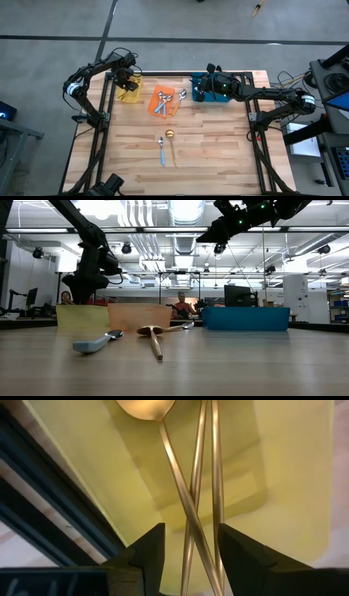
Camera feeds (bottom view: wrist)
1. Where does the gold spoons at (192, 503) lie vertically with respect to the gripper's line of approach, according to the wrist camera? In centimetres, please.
up by 1.3 cm
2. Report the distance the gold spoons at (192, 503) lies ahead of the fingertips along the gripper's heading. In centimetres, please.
1.2 cm
